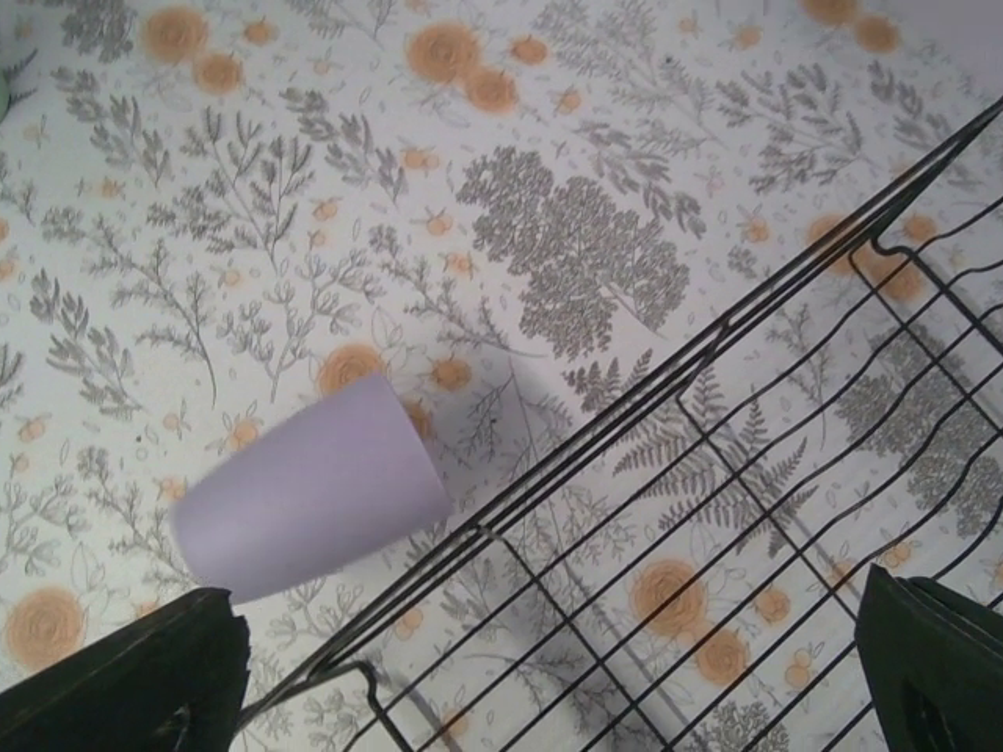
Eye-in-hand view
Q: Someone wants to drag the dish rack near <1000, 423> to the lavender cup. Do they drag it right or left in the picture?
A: left
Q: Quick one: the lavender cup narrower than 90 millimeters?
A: Yes
